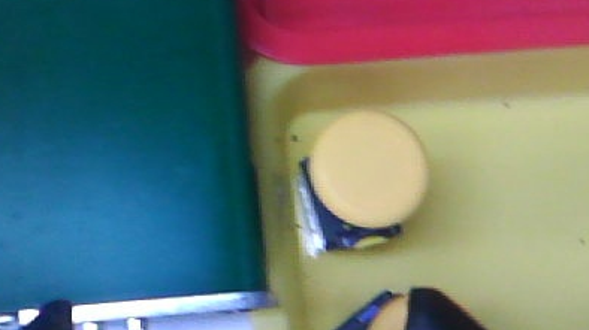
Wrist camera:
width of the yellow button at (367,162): 1.4 inches
